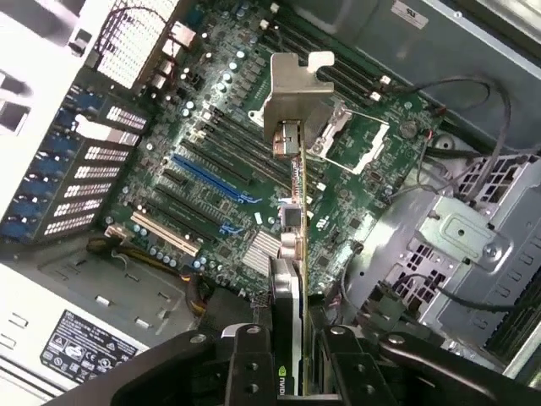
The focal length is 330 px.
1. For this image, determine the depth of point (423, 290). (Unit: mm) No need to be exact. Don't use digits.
three hundred forty-nine millimetres
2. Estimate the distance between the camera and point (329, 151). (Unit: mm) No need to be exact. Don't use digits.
three hundred eighty-one millimetres
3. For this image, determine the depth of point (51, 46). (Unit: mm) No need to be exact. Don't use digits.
three hundred eighty-eight millimetres
